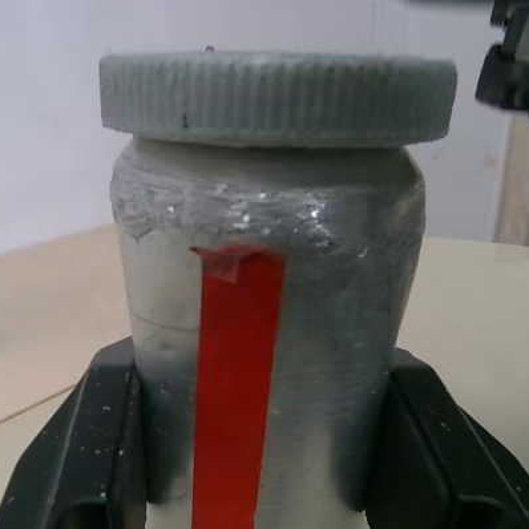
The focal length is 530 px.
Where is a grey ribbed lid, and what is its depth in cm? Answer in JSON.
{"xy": [237, 99], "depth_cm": 5.6}
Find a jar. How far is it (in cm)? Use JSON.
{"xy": [269, 185], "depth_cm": 5.9}
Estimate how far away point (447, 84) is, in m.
0.061
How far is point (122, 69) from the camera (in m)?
0.061
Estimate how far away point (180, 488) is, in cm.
7.9
